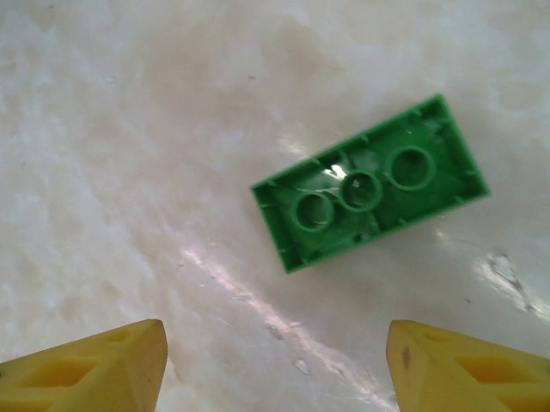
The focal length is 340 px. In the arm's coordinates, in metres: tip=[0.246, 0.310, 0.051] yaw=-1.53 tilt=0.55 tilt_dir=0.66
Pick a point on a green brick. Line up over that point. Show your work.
Green brick: at (369, 194)
Spot straight below the gripper: (311, 299)
Gap right in the image: about 0.023 m
Gap up in the image: about 0.039 m
Image right, in the arm's axes = (cos(yaw), sin(yaw)) = (cos(-1.53), sin(-1.53)) = (0.041, -0.999)
Image up, in the arm's axes = (-sin(yaw), cos(yaw)) = (0.999, 0.041)
Move = gap right * image right + gap up * image up = 0.023 * (0.041, -0.999) + 0.039 * (0.999, 0.041) = (0.040, -0.021) m
Goal = tip + move = (0.246, 0.310) + (0.040, -0.021) = (0.286, 0.289) m
Length of the move = sqrt(0.040^2 + (-0.021)^2) = 0.045 m
Lined up before the move (within 0.02 m)? 0.045 >= 0.02, so no
